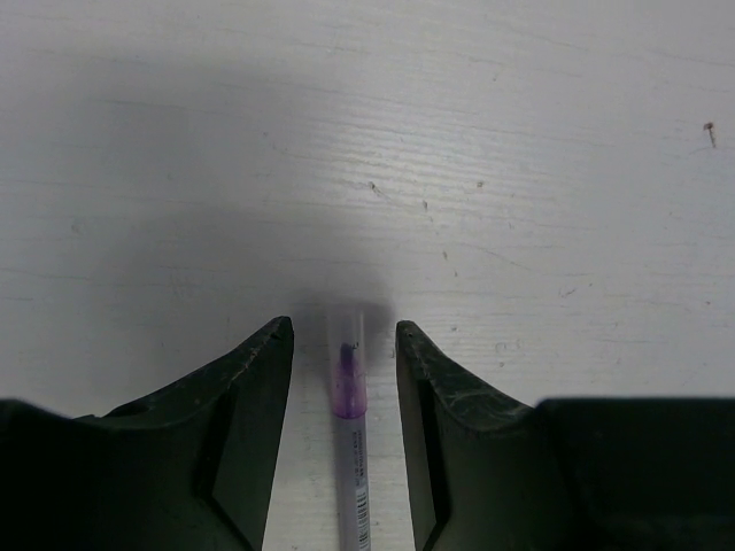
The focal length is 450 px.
Q: Measure how far the thin pale plastic pen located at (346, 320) is from the gripper's fingertips. Answer in a sentence.
A: I'd put it at 0.7 cm.
